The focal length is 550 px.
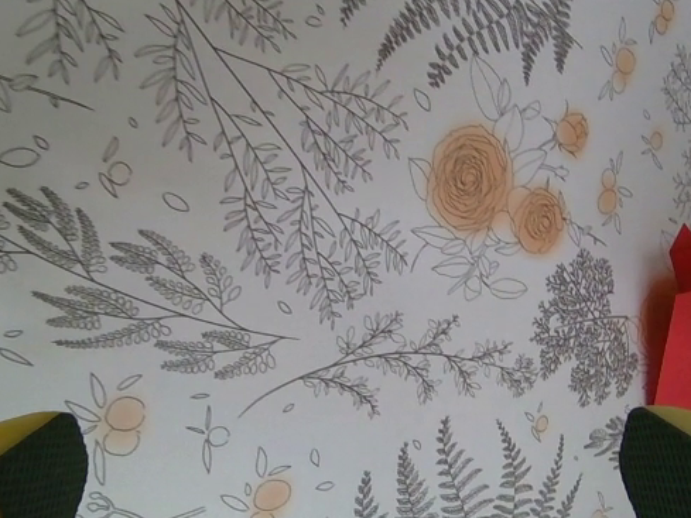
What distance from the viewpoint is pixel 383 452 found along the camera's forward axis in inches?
8.04

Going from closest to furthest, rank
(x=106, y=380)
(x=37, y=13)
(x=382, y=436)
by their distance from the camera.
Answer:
1. (x=37, y=13)
2. (x=106, y=380)
3. (x=382, y=436)

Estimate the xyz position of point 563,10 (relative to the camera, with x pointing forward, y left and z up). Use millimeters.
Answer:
(213, -86, 99)

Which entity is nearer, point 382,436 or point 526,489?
point 382,436

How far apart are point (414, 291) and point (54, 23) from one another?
0.137m

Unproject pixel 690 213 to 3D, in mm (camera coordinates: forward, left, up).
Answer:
(276, -174, 23)

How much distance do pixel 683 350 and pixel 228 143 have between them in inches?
9.47

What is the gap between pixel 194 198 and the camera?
156 millimetres

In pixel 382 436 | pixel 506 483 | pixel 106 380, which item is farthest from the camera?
pixel 506 483

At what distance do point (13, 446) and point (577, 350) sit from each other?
0.229 m

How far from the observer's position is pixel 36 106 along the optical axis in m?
0.133

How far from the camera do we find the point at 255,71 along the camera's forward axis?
0.158 metres

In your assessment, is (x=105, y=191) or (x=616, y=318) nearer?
(x=105, y=191)

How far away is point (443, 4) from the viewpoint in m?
0.185

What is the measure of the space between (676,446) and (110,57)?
147mm

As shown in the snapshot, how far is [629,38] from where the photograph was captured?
9.22 inches

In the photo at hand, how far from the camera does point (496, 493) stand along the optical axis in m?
0.238

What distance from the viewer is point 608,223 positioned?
246 mm

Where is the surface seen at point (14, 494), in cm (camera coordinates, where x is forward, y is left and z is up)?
(7.7, 4.6, -3.3)

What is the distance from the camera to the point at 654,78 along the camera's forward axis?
0.247 meters

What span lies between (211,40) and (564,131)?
0.147 metres

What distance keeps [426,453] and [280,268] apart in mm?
98

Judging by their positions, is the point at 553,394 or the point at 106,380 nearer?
the point at 106,380
